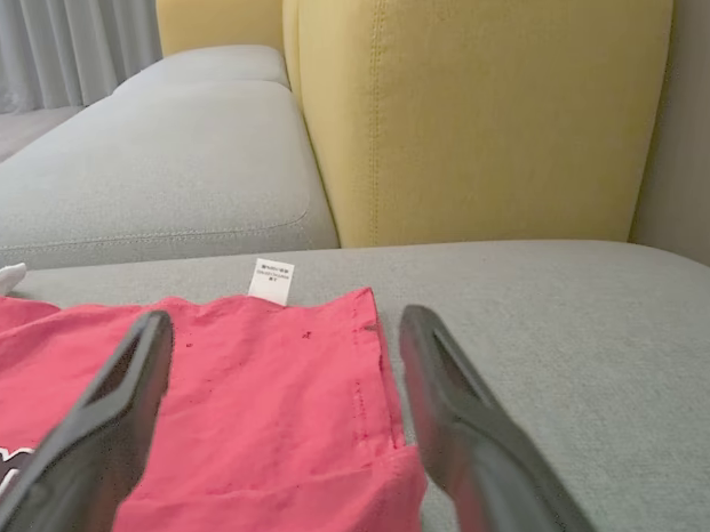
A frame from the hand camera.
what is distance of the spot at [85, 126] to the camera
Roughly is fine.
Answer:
It's about 105 cm away.
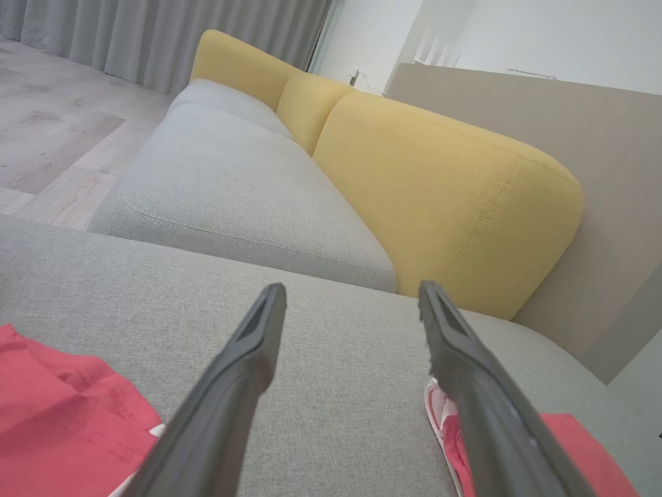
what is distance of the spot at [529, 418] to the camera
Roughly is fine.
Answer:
It's about 6 cm away.
